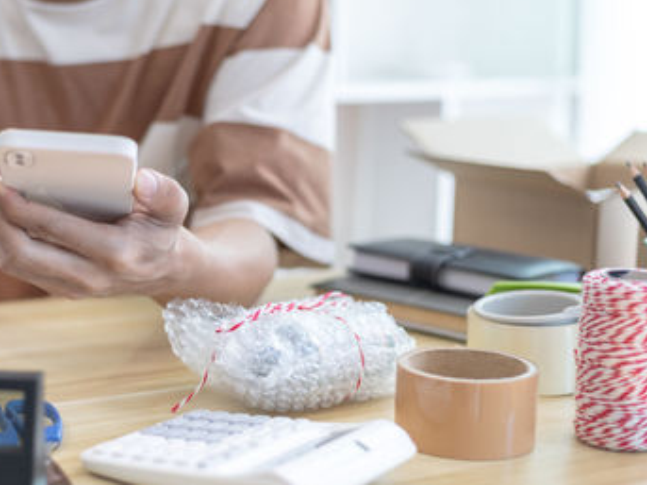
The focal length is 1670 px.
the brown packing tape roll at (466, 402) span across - 8.3 centimeters
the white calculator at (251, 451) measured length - 18.9 centimeters
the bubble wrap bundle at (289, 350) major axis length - 15.5 centimeters
